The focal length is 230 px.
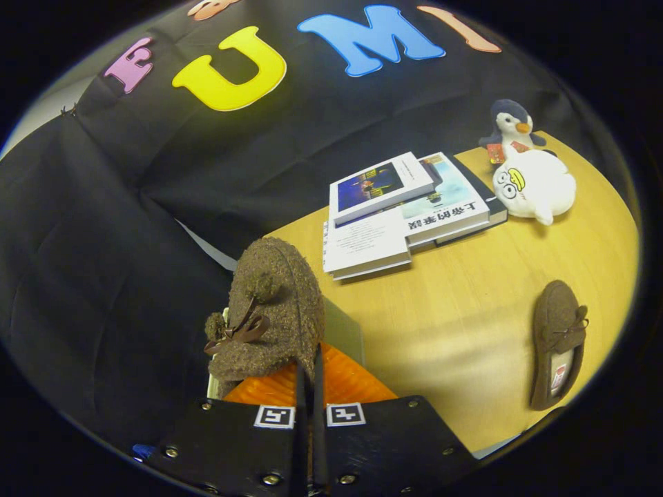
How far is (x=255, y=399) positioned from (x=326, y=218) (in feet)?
2.018

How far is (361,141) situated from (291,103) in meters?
0.240

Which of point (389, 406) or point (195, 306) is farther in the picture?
point (195, 306)

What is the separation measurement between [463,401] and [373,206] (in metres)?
0.437

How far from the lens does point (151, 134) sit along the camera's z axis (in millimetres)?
504

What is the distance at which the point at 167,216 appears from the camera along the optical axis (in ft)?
2.488

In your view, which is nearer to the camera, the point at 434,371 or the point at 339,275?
the point at 434,371

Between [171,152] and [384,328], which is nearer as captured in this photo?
[384,328]

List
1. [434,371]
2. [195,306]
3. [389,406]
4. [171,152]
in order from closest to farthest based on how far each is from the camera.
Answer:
[389,406], [434,371], [171,152], [195,306]

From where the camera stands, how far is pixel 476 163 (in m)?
0.483

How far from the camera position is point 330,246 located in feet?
1.513

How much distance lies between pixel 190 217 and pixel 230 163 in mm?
344

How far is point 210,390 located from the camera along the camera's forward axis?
24.3 cm

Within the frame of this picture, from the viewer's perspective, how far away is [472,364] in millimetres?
248

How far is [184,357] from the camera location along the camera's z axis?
2.029 feet

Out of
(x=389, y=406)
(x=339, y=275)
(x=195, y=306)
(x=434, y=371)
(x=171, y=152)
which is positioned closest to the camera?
(x=389, y=406)

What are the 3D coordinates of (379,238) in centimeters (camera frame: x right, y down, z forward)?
(8.8, -2.1, 41.0)

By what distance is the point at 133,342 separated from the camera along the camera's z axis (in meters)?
0.470

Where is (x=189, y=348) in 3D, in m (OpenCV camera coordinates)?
(-0.532, 0.438, 0.657)

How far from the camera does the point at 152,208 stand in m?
0.698

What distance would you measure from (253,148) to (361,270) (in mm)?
540

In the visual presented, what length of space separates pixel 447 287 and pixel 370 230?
0.189m

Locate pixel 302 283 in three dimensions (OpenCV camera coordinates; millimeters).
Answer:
(-18, 25, 142)
